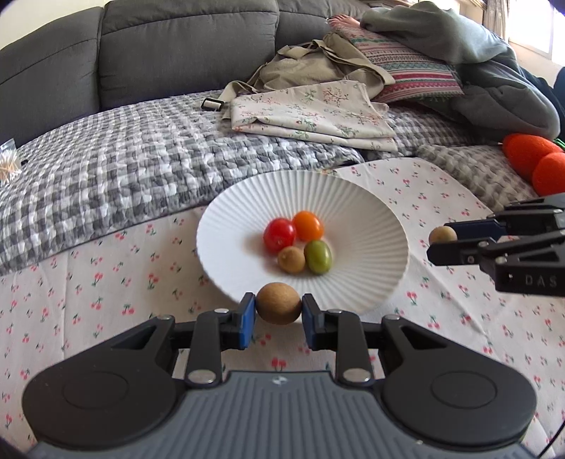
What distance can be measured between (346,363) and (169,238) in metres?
0.273

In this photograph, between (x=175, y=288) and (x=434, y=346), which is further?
(x=175, y=288)

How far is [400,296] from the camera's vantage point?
24.5 cm

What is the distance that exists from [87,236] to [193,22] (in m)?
0.703

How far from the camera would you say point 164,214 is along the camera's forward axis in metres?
0.316

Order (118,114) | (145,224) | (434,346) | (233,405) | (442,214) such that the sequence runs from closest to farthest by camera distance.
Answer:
1. (233,405)
2. (434,346)
3. (145,224)
4. (442,214)
5. (118,114)

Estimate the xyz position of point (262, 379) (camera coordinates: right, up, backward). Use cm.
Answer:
(-0.4, -3.5, -5.8)

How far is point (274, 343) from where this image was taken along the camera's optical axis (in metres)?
0.210

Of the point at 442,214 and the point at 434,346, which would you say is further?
the point at 442,214

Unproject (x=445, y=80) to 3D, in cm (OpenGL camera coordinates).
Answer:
(43.1, 40.6, -49.1)

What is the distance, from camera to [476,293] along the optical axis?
24.0cm

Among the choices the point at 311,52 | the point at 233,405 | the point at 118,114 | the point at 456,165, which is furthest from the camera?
the point at 311,52

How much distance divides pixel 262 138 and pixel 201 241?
0.724 feet

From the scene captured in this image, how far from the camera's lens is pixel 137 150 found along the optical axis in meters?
0.337

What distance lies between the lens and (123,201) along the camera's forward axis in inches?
11.59

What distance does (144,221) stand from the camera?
309 mm

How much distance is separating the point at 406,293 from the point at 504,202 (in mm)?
277

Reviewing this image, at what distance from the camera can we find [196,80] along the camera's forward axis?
2.087ft

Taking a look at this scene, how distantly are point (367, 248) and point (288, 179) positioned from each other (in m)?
0.132

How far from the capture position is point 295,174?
329mm

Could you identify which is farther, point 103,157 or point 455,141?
point 455,141

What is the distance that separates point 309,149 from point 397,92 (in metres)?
0.345

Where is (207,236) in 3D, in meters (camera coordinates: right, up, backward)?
(-0.070, 0.001, -0.250)
